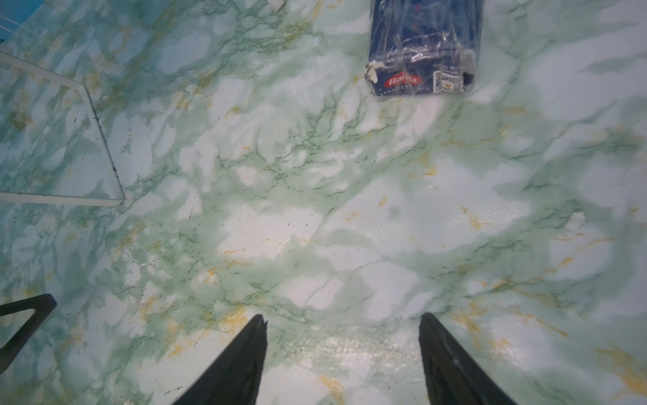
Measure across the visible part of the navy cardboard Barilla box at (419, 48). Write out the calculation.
Actual span ≈ 6.2 cm
Edge pixels: (369, 48), (479, 48)
Apparent span = 479 - 369 = 110 px
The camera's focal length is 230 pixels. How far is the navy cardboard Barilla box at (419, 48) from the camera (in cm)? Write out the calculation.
Distance from the camera = focal length * actual span / apparent span = 230 * 6.2 / 110 = 13.0 cm
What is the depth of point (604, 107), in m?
0.13
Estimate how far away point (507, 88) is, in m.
0.15
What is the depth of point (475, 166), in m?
0.15
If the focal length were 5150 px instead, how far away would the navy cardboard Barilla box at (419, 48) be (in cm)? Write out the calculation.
Distance from the camera = focal length * actual span / apparent span = 5150 * 6.2 / 110 = 290.3 cm
